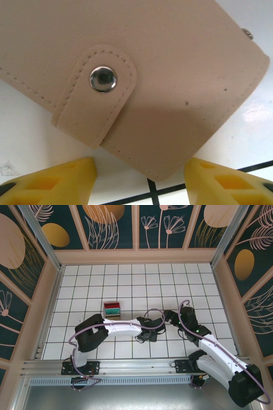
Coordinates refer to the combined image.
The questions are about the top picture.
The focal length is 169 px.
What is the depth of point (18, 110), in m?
0.081
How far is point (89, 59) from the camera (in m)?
0.060
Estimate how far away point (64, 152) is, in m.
0.089
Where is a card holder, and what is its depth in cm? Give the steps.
Position in the image: (149, 64)
Opposite edges: (19, 90), (253, 90)
Apparent span = 253 − 19 = 234 px
Actual span ≈ 9.2 cm
Depth = focal length × actual span ÷ apparent span = 169 × 9.2 ÷ 234 = 6.6 cm
